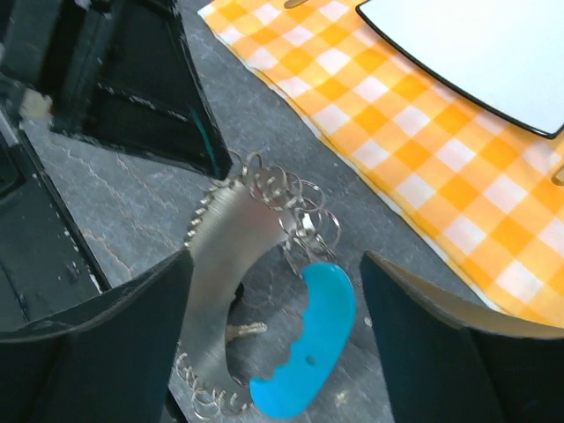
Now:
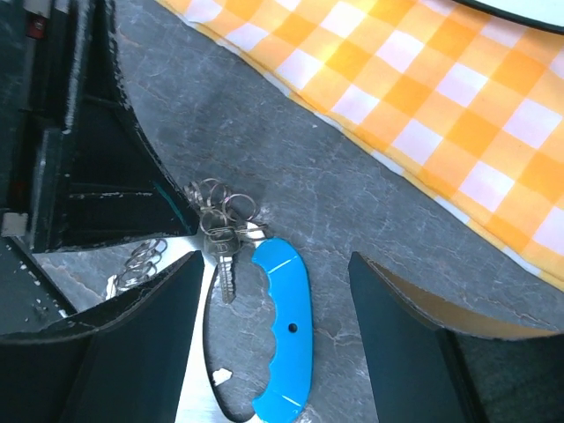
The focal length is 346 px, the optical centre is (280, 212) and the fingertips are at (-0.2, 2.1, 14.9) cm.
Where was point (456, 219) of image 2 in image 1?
[437, 257]
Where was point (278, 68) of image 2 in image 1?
[315, 115]
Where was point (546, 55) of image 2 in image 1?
[521, 145]
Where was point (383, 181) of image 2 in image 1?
[384, 217]
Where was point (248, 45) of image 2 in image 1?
[294, 93]
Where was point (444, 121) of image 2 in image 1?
[438, 179]
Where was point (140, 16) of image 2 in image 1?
[209, 54]
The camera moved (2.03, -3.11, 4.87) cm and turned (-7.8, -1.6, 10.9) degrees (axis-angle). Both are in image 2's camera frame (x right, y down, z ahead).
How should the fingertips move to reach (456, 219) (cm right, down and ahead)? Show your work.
Same point in image 1: (437, 257)
Lens distortion: small
Without the rotation = (437, 257) rotated by (7.8, 1.6, -10.9) degrees = (450, 179)
Shift in y = 179 - 219 = -40 px
Pixels from centre = 179 - 212 = -33 px
Depth = (focal length * move down - pixels from centre * move ahead) / shift = (346 * (-3.11) - (-33) * 4.87) / (-40) = (-1076.06 - (-160.71)) / (-40) = -915.35 / (-40) = 22.9 cm
Right of the camera = (x - centre x) * depth / focal length = (456 - 280) * 22.9 / 346 = 11.6 cm
Down from the camera = (y - centre y) * depth / focal length = (219 - 212) * 22.9 / 346 = 0.5 cm
Offset = (right, down, depth) - fingertips = (11.6, 0.5, 22.9) - (-0.2, 2.1, 14.9) = (11.8, -1.6, 8.0) cm
Between the fingers? no
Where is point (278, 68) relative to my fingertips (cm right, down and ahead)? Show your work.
Same point in image 1: (315, 115)
Lens distortion: small
Without the rotation = (315, 115) rotated by (7.8, 1.6, -10.9) degrees = (302, 56)
Shift in x = 302 - 278 = 24 px
Pixels from centre = 302 - 280 = 22 px
Depth = (focal length * move right - pixels from centre * move ahead) / shift = (346 * 2.03 - 22 * 4.87) / 24 = (702.38 - 107.14) / 24 = 595.24 / 24 = 24.8 cm
Right of the camera = (x - centre x) * depth / focal length = (278 - 280) * 24.8 / 346 = -0.1 cm
Down from the camera = (y - centre y) * depth / focal length = (68 - 212) * 24.8 / 346 = -10.3 cm
Offset = (right, down, depth) - fingertips = (-0.1, -10.3, 24.8) - (-0.2, 2.1, 14.9) = (0.1, -12.4, 9.9) cm
Between the fingers? no
